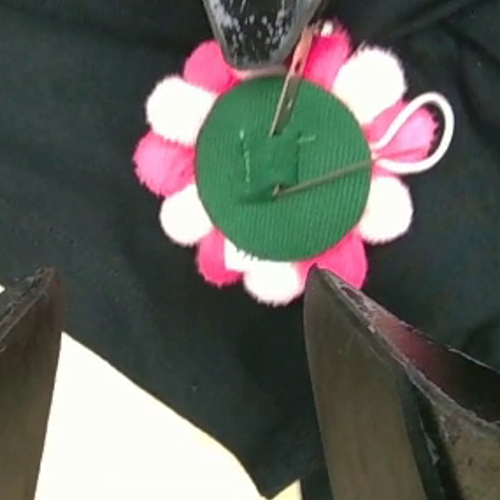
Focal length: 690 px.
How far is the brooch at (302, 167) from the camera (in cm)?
16.1
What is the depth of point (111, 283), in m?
0.19
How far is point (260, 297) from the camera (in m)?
0.17
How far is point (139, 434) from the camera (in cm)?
20.2
